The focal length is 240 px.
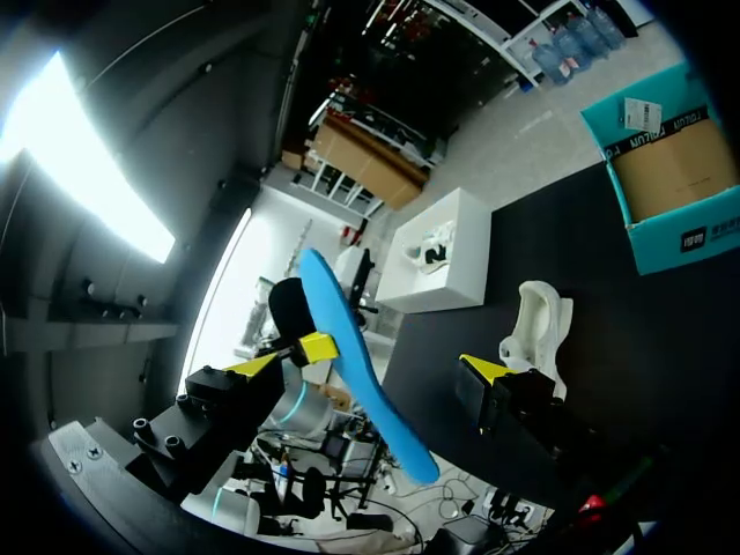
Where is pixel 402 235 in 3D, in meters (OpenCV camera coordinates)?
(0.118, -0.143, 0.924)

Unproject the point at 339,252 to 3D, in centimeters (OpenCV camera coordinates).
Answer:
(-70.4, -43.2, 525.4)

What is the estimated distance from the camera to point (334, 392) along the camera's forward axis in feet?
9.15

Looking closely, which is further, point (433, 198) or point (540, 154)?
point (433, 198)

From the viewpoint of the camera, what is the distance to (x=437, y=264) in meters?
0.81

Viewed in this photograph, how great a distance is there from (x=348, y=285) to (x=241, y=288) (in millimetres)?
3567

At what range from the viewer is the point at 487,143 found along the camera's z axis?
7.377 ft

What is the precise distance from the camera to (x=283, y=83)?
112.47 inches

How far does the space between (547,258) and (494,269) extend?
16.6 cm

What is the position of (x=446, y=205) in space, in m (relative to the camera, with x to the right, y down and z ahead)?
(0.228, -0.205, 0.703)

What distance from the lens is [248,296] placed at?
4430 millimetres

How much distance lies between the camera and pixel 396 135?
3.22 metres

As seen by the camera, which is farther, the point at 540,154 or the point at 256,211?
the point at 256,211

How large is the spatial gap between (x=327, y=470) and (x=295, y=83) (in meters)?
5.33

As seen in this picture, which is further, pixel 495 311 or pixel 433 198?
pixel 433 198

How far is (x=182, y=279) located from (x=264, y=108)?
3.64 metres

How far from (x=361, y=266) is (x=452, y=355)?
1.30 metres

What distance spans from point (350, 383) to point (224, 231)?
5295 millimetres

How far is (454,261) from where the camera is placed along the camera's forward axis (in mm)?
557

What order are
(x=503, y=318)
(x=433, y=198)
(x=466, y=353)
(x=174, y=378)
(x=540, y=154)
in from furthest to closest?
(x=174, y=378) → (x=433, y=198) → (x=540, y=154) → (x=466, y=353) → (x=503, y=318)

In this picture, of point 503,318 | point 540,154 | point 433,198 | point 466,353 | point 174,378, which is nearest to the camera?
point 503,318

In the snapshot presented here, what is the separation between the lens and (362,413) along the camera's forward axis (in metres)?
2.08

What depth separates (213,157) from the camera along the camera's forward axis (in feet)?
10.94
